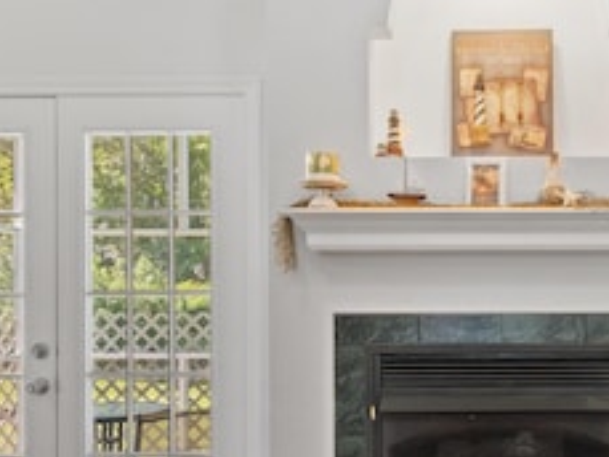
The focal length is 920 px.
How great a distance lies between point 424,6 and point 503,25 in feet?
1.05

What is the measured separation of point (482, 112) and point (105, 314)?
6.31 feet

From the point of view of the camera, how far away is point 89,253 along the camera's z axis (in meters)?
4.31

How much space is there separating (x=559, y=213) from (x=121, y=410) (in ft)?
7.30

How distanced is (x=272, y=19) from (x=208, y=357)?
1529mm

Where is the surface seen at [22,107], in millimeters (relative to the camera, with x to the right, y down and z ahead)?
(-1176, -508, 4393)

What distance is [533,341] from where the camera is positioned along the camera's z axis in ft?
10.4

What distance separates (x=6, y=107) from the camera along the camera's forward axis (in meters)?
4.41

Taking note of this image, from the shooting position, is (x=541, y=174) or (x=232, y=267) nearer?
(x=541, y=174)

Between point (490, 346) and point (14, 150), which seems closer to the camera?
point (490, 346)

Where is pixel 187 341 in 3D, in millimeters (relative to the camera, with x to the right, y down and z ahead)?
(-491, 503, 4191)

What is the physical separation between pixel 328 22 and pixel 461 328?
1.19 meters

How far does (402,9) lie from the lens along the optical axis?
143 inches

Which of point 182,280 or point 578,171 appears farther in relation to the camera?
point 182,280

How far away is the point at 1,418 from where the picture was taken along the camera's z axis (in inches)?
171

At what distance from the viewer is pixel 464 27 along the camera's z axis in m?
3.58

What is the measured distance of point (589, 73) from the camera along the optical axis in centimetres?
344

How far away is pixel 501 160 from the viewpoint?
328 cm

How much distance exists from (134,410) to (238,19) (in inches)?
69.6

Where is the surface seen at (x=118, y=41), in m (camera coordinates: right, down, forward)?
(-0.76, -0.80, 4.31)

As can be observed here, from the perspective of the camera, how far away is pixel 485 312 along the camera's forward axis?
3.21 meters
